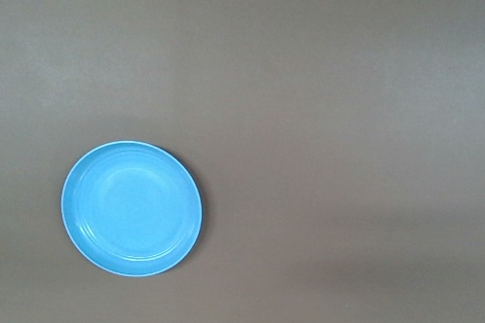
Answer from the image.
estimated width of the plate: 19.7 cm
